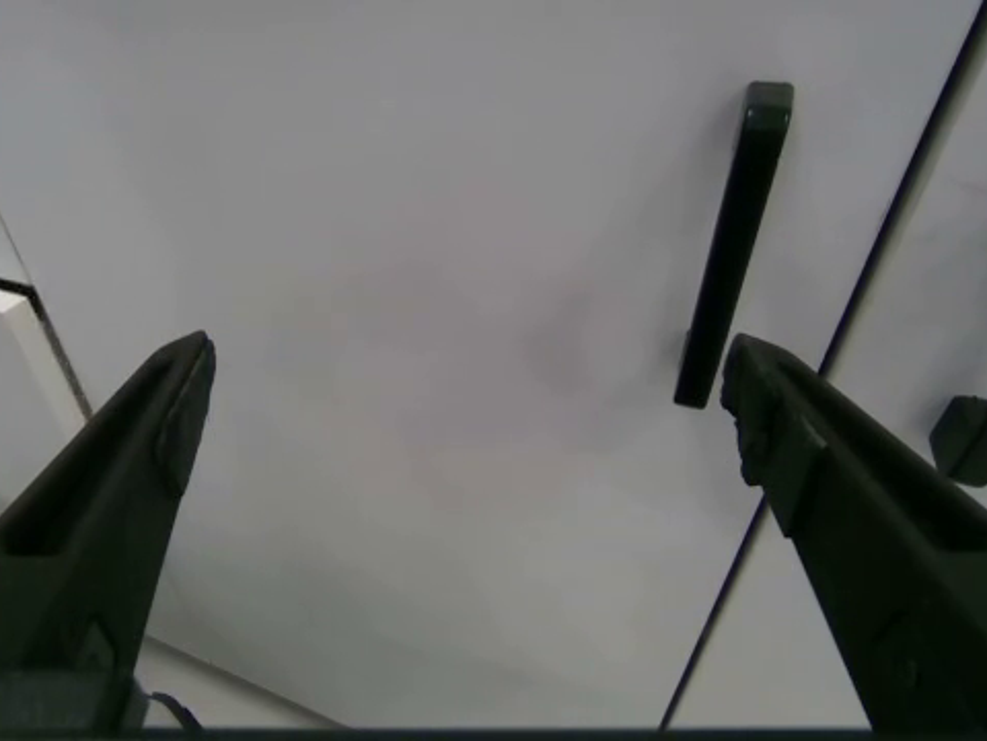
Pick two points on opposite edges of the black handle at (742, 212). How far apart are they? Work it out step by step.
Actual size ≈ 10.1 cm
Endpoints: (696, 406), (773, 84)
Apparent size = √((773 - 696)² + (406 - 84)²) = 331 px
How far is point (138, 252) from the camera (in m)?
0.329
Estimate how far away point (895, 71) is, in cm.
17.0
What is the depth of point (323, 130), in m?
0.248
